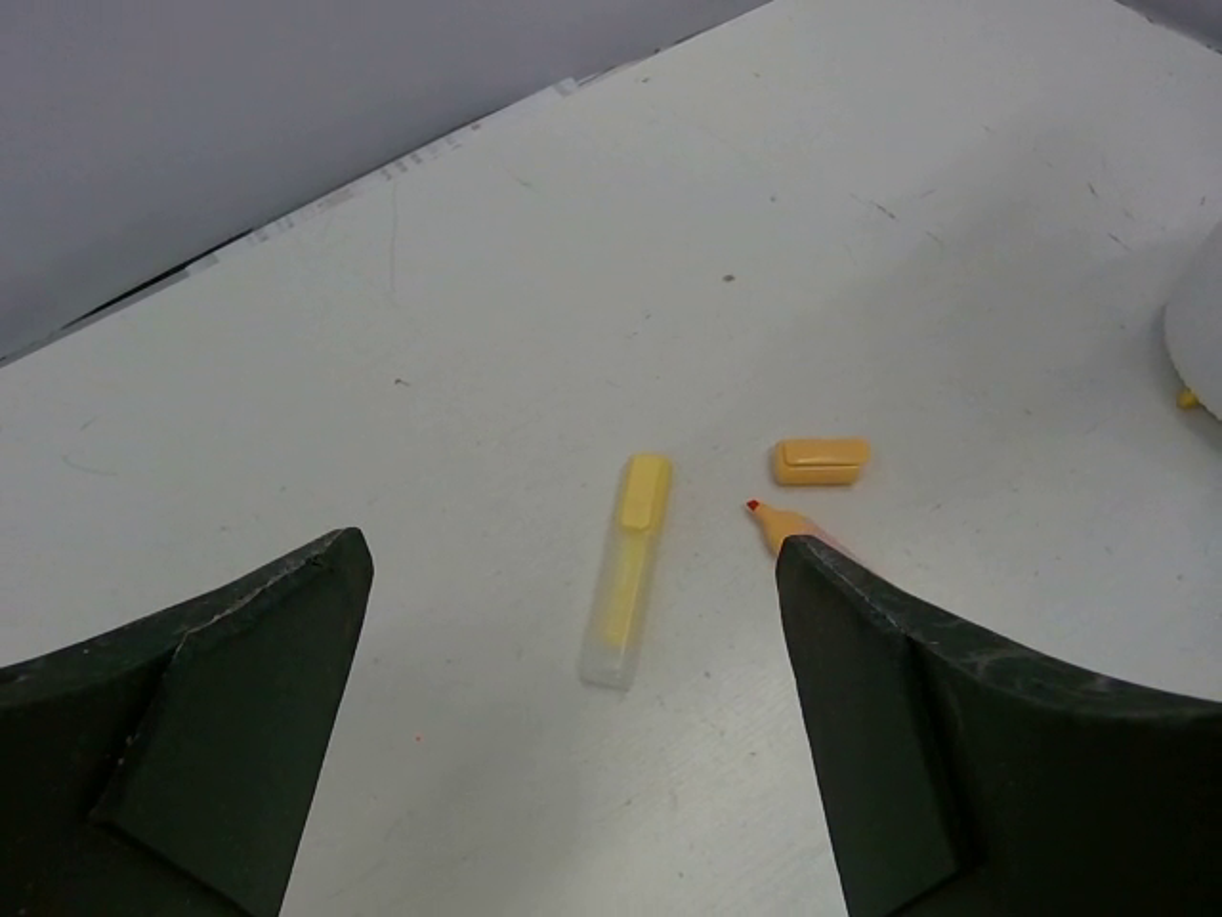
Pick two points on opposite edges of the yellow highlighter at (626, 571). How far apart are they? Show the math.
True span ≈ 11.4 cm
Edges: (604, 684), (649, 455)
Span in the image = √((649 − 604)² + (684 − 455)²) = 233 px
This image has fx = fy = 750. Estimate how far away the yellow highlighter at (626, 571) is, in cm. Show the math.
Depth = focal length × true span ÷ span in the image = 750 × 11.4 ÷ 233 = 36.7 cm
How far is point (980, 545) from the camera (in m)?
0.358
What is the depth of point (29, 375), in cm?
47.5
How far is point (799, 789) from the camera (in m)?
0.315
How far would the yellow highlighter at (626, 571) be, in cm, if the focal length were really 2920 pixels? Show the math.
Depth = focal length × true span ÷ span in the image = 2920 × 11.4 ÷ 233 = 142.9 cm
